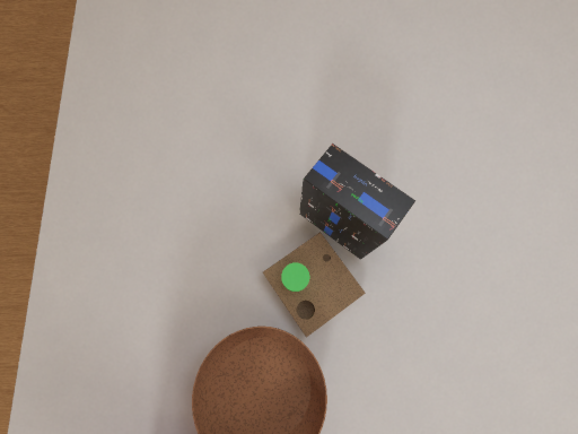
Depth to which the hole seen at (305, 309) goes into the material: 1.8cm
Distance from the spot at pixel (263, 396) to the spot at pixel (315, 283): 13.8cm
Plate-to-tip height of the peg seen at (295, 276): 1.1cm
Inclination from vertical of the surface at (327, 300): 90 deg
